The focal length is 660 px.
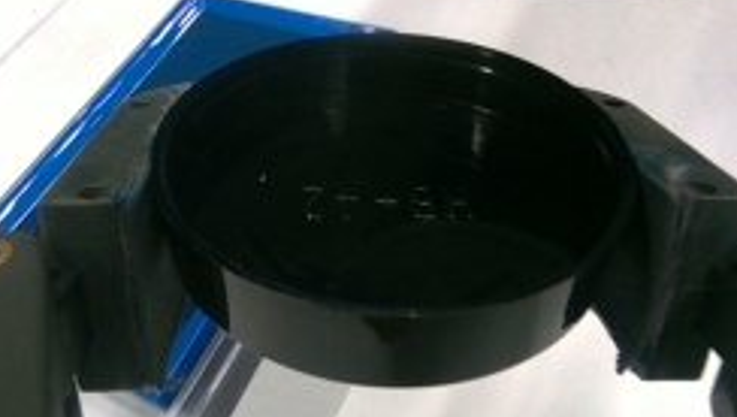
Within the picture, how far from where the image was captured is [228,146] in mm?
100

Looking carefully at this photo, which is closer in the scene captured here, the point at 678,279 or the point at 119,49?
the point at 678,279

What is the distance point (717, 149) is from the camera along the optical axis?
192 millimetres

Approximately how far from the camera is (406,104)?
0.348 feet

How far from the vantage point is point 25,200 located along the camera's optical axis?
0.628ft

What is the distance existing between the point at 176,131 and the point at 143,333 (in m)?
0.027

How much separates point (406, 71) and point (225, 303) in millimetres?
51

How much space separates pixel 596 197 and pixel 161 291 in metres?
0.057

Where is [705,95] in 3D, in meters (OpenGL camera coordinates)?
(0.103, 0.035, -0.204)

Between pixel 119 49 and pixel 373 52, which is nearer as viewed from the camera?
pixel 373 52

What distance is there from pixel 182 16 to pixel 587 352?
17.1cm

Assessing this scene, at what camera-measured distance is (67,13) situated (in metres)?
0.269

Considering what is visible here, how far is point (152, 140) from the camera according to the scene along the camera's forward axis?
8.6cm

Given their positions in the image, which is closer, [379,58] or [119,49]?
[379,58]

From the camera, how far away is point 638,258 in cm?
8.2

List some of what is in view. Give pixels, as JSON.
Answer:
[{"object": "round black cap", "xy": [385, 203]}]

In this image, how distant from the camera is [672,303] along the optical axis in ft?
0.252

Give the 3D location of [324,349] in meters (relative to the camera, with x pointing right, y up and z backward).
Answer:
(-0.005, -0.014, -0.067)
